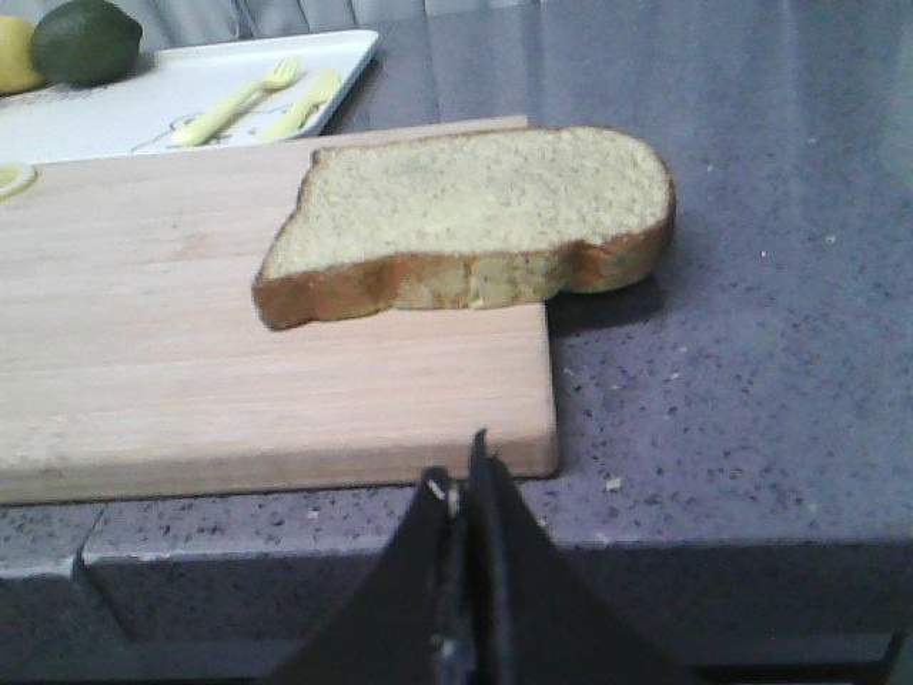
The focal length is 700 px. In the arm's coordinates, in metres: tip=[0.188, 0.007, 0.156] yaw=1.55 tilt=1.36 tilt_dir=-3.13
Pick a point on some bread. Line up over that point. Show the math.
Bread: at (521, 214)
Where the gripper would land: below the image
Offset right in the image ~ 0.019 m
Offset up in the image ~ 0.142 m
Image right, in the arm's axes = (cos(yaw), sin(yaw)) = (cos(1.55), sin(1.55)) = (0.021, 1.000)
Image up, in the arm's axes = (-sin(yaw), cos(yaw)) = (-1.000, 0.021)
Move = offset right * image right + offset up * image up = 0.019 * (0.021, 1.000) + 0.142 * (-1.000, 0.021) = (-0.142, 0.022) m
Target = tip + move = (0.188, 0.007) + (-0.142, 0.022) = (0.046, 0.029) m
Distance to move = sqrt((-0.142)**2 + 0.022**2) = 0.144 m
Already lined up (within 0.02 m)? 0.144 >= 0.02, so no
